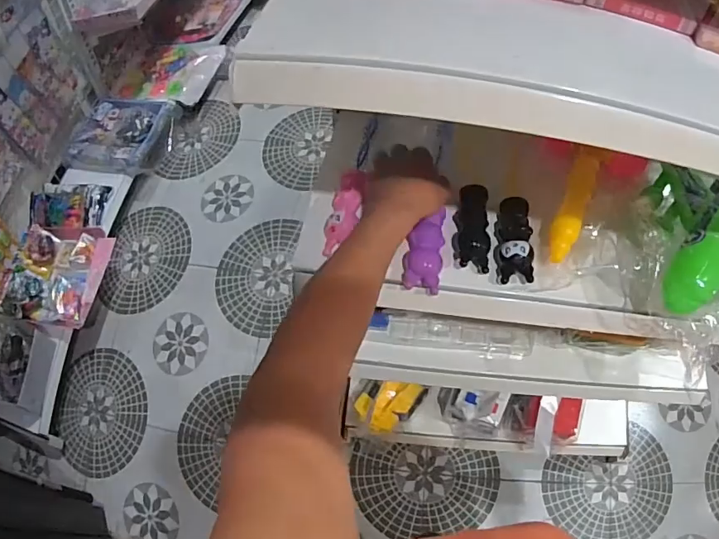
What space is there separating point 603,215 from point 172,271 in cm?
132.7

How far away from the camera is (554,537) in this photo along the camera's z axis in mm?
291

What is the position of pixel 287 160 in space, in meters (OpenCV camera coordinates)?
(-0.260, -0.363, 1.696)

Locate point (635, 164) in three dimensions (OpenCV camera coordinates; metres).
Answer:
(0.359, -0.148, 0.594)

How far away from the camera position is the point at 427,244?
558 mm

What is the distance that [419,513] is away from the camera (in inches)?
45.40

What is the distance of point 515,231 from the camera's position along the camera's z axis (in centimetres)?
56.9

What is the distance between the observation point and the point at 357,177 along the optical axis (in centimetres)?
59.3

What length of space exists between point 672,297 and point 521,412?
656 millimetres

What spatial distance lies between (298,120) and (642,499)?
5.526 feet

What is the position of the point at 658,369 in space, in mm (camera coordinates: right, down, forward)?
(539, 185, 797)

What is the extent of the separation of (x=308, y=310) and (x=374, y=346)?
0.47 m

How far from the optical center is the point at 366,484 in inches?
47.39

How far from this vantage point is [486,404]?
37.61 inches

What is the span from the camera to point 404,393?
1.07 metres

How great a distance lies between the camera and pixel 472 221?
0.57 metres
